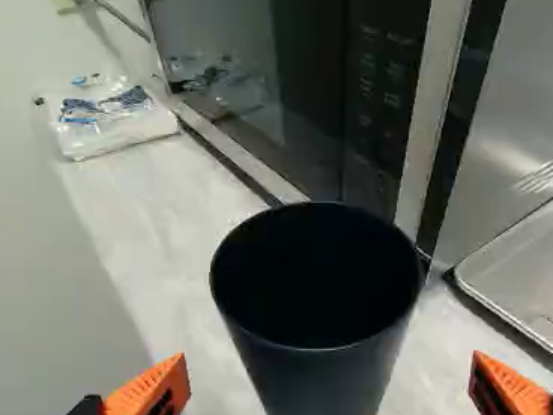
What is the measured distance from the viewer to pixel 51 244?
2.615 feet

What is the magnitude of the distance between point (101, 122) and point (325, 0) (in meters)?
0.482

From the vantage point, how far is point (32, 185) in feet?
2.416

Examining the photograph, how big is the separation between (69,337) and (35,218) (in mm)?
338

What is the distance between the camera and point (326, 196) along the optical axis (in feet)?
1.094

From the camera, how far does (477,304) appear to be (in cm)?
31.1

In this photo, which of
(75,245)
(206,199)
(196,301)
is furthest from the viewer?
(75,245)

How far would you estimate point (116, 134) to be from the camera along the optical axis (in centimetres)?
61.9

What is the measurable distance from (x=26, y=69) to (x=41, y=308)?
1.611ft

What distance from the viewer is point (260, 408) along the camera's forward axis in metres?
0.260

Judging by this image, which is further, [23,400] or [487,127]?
[23,400]

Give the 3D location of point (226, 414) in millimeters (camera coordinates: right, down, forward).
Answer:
(-40, 160, 261)

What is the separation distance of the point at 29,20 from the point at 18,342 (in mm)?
653

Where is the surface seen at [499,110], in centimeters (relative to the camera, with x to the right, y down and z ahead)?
(14.0, -6.1, 22.5)

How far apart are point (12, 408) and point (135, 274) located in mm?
850

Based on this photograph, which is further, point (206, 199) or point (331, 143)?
point (206, 199)

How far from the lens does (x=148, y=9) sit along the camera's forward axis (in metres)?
0.550

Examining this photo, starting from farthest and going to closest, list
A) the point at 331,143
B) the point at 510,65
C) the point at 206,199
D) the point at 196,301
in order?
the point at 206,199, the point at 196,301, the point at 331,143, the point at 510,65

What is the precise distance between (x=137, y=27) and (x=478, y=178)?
2.165 feet

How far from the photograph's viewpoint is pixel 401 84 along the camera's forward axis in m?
0.219

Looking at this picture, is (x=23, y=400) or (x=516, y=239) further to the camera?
(x=23, y=400)

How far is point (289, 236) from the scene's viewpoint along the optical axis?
191 mm

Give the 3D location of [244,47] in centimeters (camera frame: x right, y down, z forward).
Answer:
(-2.6, -14.1, 36.8)
